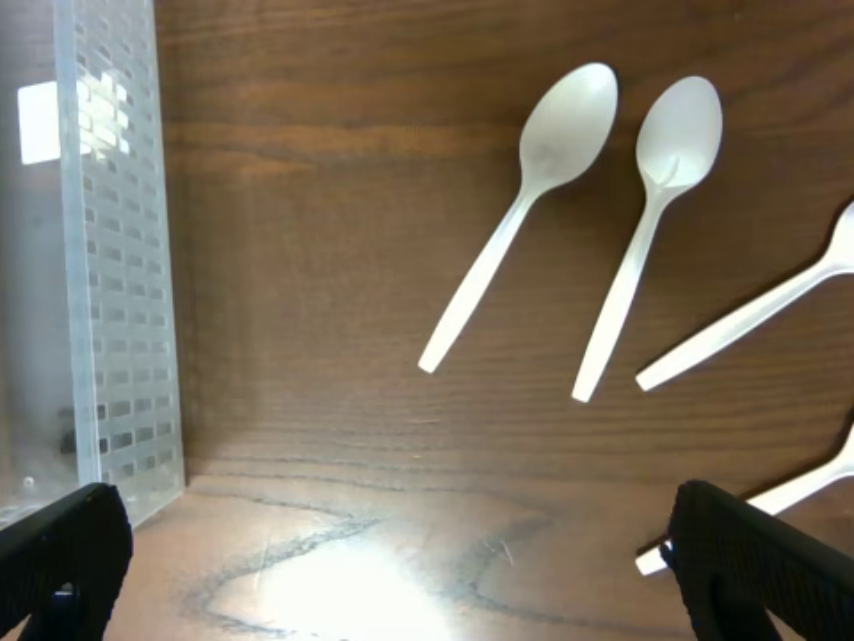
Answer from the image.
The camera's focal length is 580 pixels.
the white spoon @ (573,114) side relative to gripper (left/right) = right
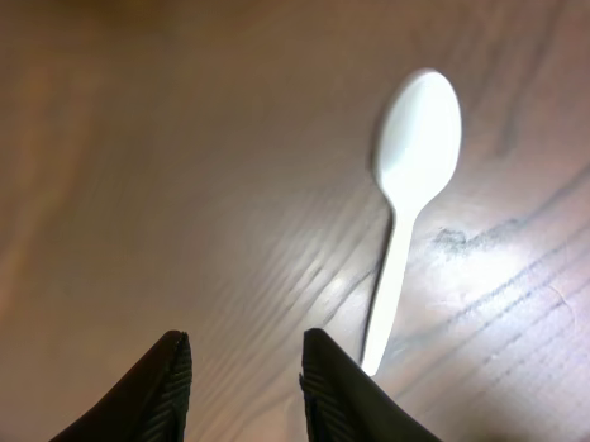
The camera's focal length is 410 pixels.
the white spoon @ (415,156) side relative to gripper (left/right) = right
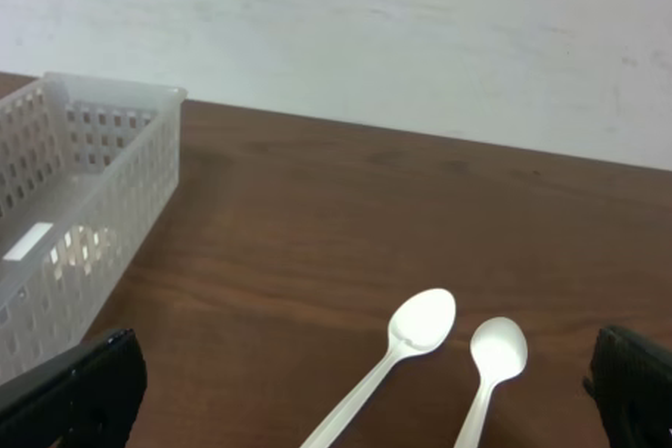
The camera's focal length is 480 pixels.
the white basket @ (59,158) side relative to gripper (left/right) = left
